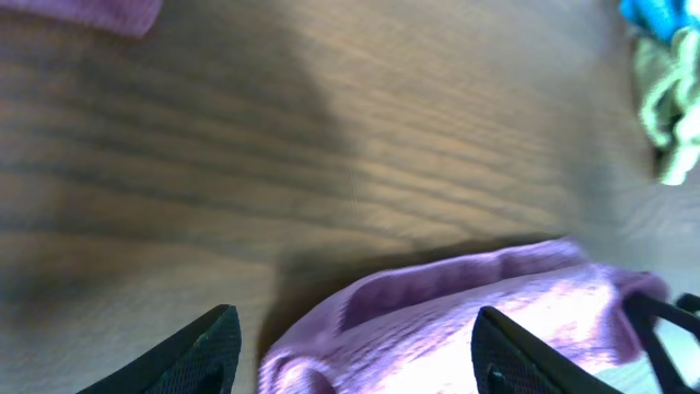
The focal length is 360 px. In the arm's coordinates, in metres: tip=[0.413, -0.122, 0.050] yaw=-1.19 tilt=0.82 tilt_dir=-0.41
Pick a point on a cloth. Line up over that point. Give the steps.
Cloth: pixel (380, 340)
Where the gripper would land: (259, 290)
Gap right in the image ≈ 0.034 m
Gap up in the image ≈ -0.017 m
Image right, in the arm's axes = (cos(yaw), sin(yaw)) = (cos(-1.19), sin(-1.19)) = (0.372, -0.928)
Image up, in the arm's axes = (-sin(yaw), cos(yaw)) = (0.928, 0.372)
Move = gap right * image right + gap up * image up = 0.034 * (0.372, -0.928) + (-0.017) * (0.928, 0.372) = (-0.003, -0.038) m
New position = tip + move = (0.413, -0.122) + (-0.003, -0.038) = (0.410, -0.160) m
Length of the move = sqrt((-0.003)^2 + (-0.038)^2) = 0.038 m
Already lined up (within 0.02 m)? 0.038 >= 0.02, so no
